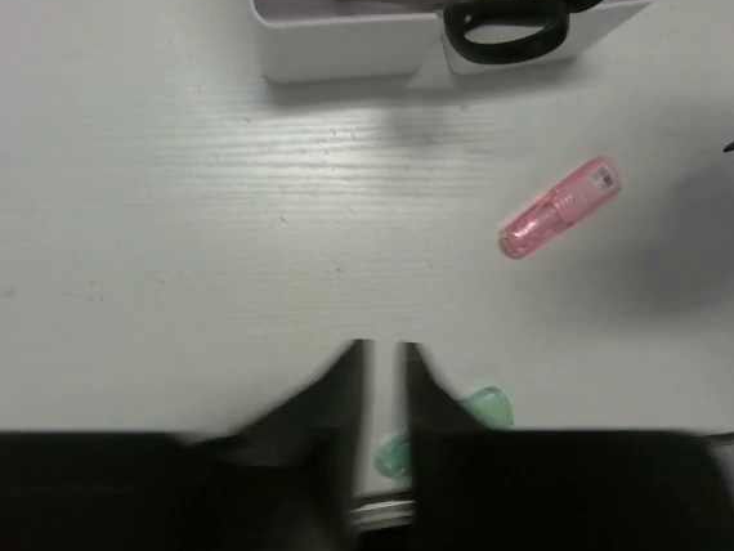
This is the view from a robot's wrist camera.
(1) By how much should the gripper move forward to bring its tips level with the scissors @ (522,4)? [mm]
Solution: 120
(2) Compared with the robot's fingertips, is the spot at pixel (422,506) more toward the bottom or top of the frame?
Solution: Bottom.
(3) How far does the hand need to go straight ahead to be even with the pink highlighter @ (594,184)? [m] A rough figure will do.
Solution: 0.17
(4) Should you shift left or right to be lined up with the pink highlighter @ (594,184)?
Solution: right
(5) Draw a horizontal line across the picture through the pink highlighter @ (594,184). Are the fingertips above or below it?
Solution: Below.
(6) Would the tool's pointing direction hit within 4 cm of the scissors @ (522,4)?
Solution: Nope.
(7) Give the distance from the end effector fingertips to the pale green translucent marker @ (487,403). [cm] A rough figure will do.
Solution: 6
